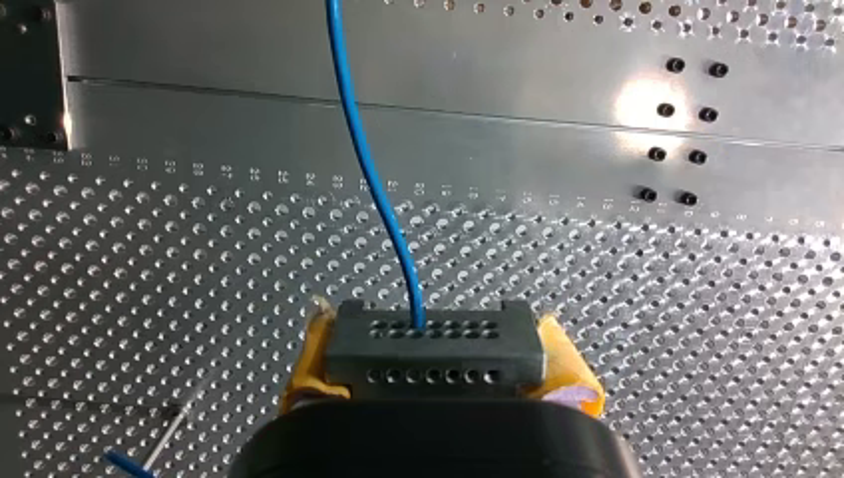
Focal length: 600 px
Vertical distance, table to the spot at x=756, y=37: 0 millimeters.
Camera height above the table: 431 millimeters.
